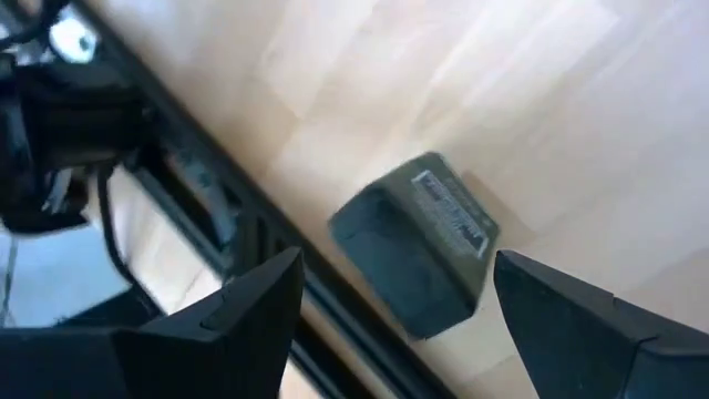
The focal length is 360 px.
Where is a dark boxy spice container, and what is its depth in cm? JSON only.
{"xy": [418, 257], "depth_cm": 12.2}
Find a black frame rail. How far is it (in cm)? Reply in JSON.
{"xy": [211, 190], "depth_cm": 23.7}
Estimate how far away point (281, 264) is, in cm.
9.1
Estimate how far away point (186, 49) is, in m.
0.247
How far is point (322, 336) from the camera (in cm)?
25.3
